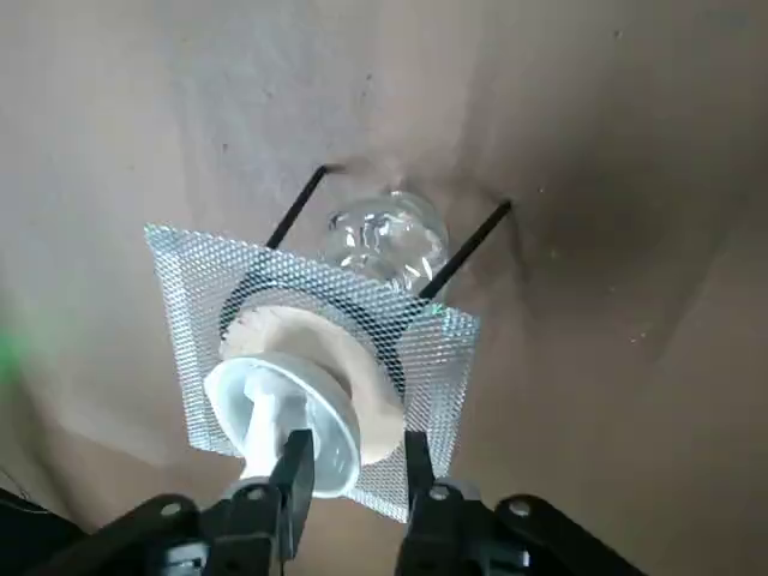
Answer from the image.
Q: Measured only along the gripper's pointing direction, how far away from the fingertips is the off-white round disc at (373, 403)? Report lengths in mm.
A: 8 mm
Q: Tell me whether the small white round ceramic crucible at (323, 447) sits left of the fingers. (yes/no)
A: yes
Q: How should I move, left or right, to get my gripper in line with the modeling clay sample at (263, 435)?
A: left
